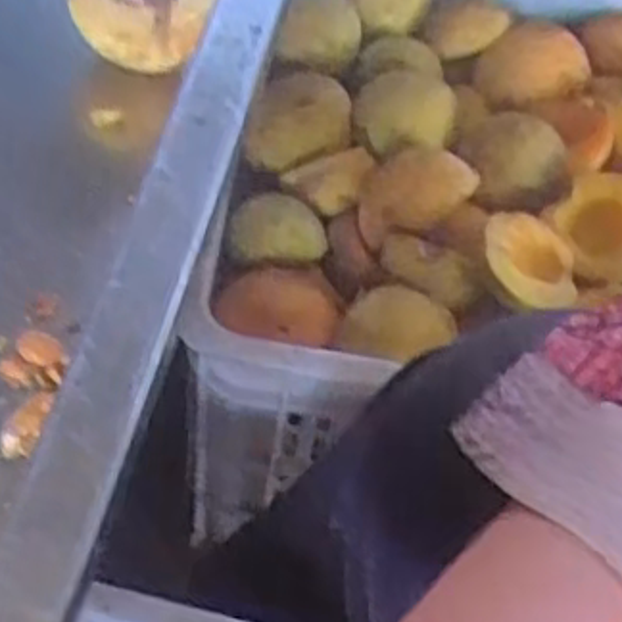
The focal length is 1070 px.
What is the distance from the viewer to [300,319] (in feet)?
1.939

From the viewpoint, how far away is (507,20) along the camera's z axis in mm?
764

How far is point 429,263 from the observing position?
0.613 m

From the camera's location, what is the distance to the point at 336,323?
23.33 inches

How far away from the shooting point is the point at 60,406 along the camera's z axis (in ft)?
1.039

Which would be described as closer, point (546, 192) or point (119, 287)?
point (119, 287)

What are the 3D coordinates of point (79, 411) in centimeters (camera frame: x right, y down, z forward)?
(-6.9, 3.0, 31.4)

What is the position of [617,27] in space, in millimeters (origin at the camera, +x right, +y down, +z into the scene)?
(209, -194, 783)

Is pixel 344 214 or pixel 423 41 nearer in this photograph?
pixel 344 214

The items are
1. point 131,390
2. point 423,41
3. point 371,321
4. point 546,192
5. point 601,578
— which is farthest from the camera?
point 423,41

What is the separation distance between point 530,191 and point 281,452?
21.3 centimetres

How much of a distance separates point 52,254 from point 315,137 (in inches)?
11.68

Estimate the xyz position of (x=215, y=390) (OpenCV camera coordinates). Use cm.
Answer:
(-5.4, 4.5, 59.8)

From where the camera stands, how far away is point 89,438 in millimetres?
309

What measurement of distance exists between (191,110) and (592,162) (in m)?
0.347

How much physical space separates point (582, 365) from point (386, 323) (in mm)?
304

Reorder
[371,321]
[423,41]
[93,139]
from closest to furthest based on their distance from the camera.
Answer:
[93,139] < [371,321] < [423,41]

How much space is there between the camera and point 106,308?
33.8 centimetres

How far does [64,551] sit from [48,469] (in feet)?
0.095

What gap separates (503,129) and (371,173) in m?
0.087

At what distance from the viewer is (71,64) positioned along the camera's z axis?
0.461 m

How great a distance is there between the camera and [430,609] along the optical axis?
0.236 metres
